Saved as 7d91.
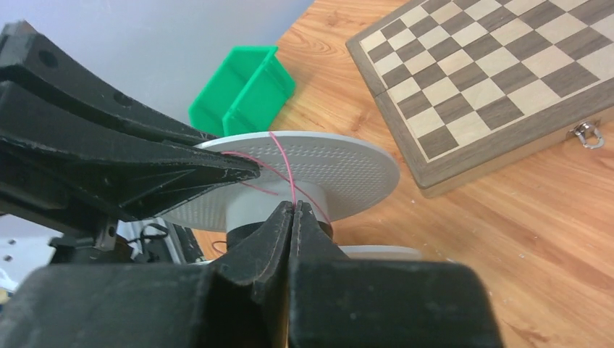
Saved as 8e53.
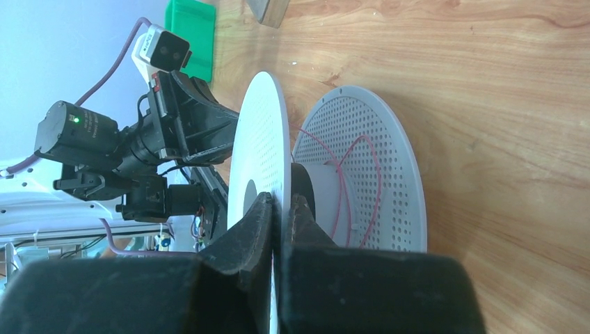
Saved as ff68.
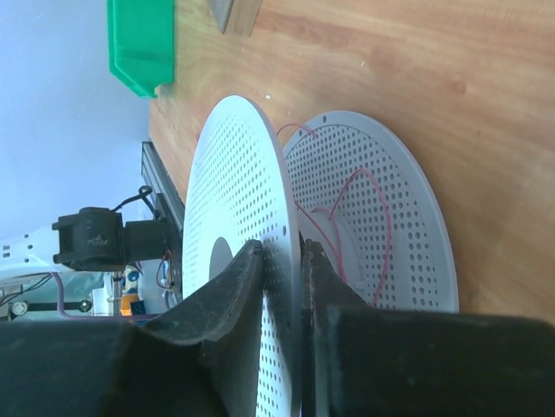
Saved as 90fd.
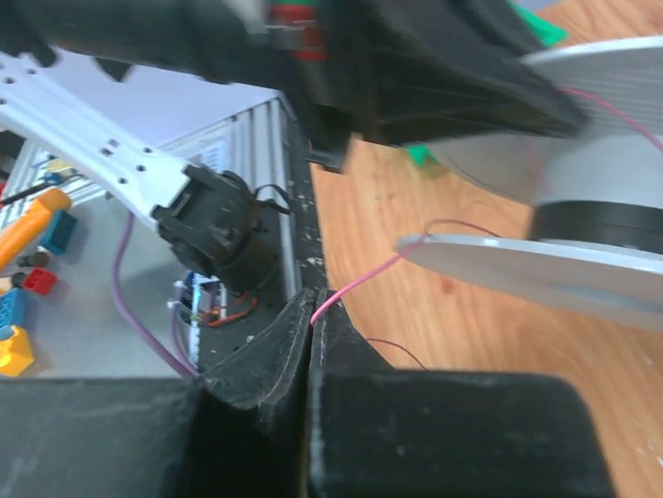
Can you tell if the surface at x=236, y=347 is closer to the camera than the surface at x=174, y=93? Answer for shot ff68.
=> yes
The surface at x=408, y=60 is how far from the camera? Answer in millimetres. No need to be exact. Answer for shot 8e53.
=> That's 194 millimeters.
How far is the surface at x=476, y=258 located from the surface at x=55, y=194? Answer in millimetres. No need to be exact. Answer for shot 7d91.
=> About 300 millimeters, straight-line.
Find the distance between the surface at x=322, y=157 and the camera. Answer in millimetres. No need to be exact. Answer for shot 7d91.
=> The surface at x=322, y=157 sits about 192 millimeters away.
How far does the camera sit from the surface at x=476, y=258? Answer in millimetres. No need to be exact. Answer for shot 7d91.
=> I'd say 269 millimeters.
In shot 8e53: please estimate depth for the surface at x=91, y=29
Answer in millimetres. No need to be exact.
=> Maybe 663 millimeters.
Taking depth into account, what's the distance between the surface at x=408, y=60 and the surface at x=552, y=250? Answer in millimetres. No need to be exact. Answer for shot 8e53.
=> Just about 129 millimeters.
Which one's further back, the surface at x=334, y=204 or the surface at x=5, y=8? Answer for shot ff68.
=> The surface at x=5, y=8 is the farther one.
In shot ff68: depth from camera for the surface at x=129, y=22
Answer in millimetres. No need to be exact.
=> 529 millimeters or so.
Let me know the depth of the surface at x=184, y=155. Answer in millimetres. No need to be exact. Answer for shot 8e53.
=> Looks like 301 millimeters.
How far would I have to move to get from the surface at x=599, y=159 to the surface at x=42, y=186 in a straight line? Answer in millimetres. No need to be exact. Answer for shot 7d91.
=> The distance is about 382 millimeters.
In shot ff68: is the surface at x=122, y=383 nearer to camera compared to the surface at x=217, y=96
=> yes
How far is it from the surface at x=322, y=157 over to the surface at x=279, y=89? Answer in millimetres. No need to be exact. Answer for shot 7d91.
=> Close to 336 millimeters.
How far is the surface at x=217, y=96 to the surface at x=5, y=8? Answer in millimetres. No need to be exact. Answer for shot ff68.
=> Just about 492 millimeters.
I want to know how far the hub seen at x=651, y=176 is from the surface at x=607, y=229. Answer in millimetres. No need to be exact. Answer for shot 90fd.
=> About 25 millimeters apart.
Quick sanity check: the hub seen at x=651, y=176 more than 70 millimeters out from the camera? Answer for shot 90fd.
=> yes
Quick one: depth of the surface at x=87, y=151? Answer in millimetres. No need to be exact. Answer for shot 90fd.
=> Close to 368 millimeters.
